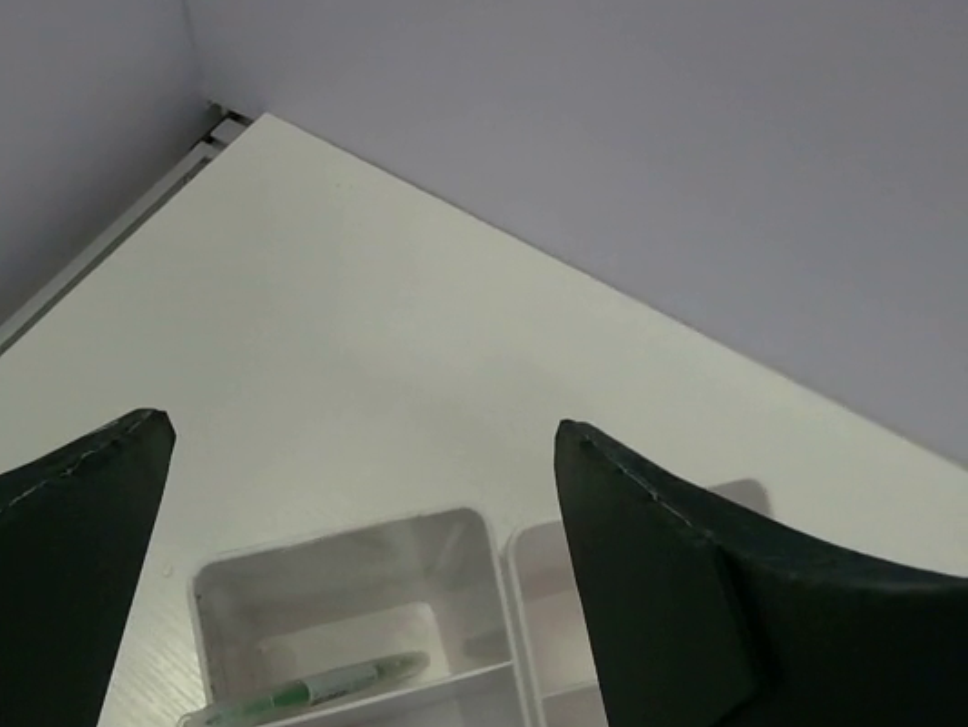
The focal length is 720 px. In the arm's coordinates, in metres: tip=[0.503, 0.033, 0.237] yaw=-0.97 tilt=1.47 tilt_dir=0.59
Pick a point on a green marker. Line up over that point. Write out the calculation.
Green marker: at (218, 720)
Spot straight below the gripper: (340, 563)
Offset right in the picture ≈ -0.033 m
Offset up in the picture ≈ -0.044 m
Picture right, in the arm's axes = (cos(yaw), sin(yaw)) = (cos(-0.97), sin(-0.97)) = (0.565, -0.825)
Picture up, in the arm's axes = (-sin(yaw), cos(yaw)) = (0.825, 0.565)
Move = offset right * picture right + offset up * picture up = -0.033 * (0.565, -0.825) + (-0.044) * (0.825, 0.565) = (-0.055, 0.002) m
New position = tip + move = (0.503, 0.033) + (-0.055, 0.002) = (0.448, 0.035) m
Distance to move = sqrt((-0.055)^2 + 0.002^2) = 0.055 m
Lined up already (within 0.02 m)? 0.055 >= 0.02, so no
